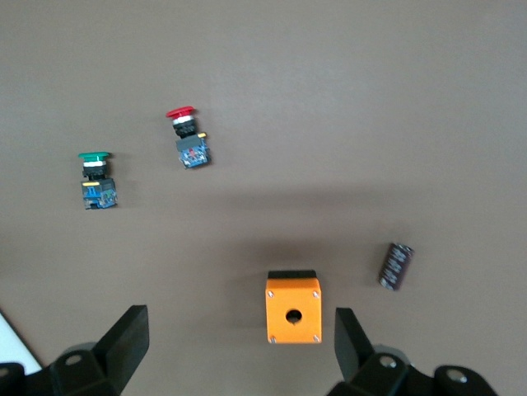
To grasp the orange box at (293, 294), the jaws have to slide right.
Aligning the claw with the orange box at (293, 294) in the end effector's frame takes 5.0 cm to the right and 9.5 cm down.
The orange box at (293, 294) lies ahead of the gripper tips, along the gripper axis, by 24.6 cm.
